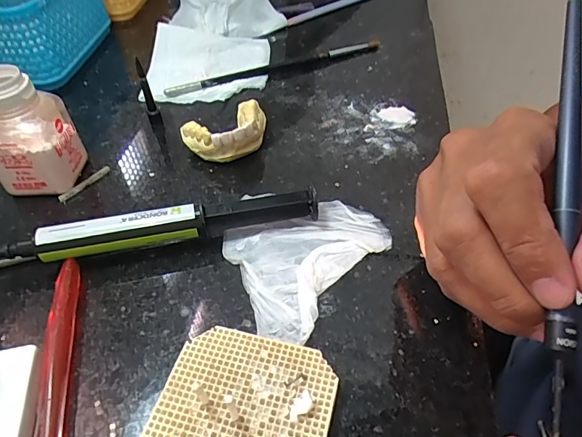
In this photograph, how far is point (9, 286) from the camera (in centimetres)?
22.1

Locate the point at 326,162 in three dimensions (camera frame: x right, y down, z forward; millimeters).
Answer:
(22, -36, 279)

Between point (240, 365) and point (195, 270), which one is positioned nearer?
point (240, 365)

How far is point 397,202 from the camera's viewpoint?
254 millimetres

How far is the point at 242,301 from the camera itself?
0.691 feet

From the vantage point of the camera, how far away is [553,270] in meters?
0.130

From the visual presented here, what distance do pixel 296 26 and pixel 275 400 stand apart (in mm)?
356

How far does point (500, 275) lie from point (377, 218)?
10.5cm

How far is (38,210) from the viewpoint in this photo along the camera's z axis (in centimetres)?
25.9

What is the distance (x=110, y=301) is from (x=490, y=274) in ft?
0.557

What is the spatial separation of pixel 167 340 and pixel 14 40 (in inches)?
10.42

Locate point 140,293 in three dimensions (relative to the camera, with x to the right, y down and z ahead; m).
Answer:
(-0.074, 0.037, 0.215)

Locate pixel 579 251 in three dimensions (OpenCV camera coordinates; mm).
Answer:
(90, 10, 136)

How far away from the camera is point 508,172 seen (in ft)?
0.428

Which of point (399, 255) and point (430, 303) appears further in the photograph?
point (399, 255)

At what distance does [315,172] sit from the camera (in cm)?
27.2

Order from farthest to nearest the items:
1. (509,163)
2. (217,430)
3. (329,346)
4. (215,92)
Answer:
(215,92) > (329,346) > (217,430) > (509,163)

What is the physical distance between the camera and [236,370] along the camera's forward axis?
17.6 cm

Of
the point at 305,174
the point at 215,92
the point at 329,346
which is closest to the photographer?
the point at 329,346

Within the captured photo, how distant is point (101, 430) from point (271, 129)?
20.3cm

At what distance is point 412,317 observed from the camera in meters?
0.202

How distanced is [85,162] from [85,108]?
0.231 feet
